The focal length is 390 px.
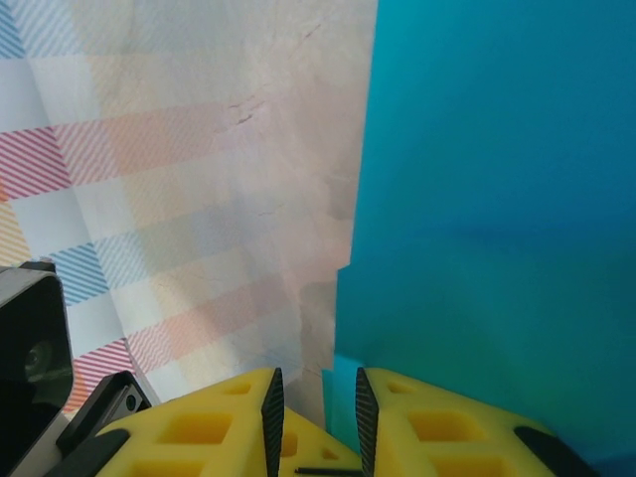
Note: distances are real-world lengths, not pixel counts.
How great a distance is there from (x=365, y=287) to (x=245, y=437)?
0.041m

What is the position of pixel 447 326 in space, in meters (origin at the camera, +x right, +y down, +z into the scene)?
(0.025, 0.016, 0.072)

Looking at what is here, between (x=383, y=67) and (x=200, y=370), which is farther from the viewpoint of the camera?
(x=200, y=370)

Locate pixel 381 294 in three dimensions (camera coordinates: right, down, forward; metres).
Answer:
(0.015, 0.012, 0.085)

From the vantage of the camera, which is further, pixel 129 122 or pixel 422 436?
pixel 129 122

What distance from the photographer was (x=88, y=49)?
0.223 m

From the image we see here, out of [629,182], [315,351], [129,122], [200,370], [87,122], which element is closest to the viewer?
[629,182]

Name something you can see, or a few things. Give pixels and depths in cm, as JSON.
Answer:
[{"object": "paper", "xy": [497, 199], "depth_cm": 5.7}, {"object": "bare table", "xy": [247, 199], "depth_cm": 12.3}]

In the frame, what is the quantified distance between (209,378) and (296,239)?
0.566ft

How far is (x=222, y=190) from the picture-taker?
0.136 m

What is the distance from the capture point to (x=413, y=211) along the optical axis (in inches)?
2.76

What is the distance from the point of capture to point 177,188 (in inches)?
6.89

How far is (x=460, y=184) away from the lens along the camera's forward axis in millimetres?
61

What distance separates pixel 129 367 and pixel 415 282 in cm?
70.8

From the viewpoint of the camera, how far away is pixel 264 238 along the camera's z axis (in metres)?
0.122

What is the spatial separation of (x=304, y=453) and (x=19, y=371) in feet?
0.256

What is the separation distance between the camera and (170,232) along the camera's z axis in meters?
0.208

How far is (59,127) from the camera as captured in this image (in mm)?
438
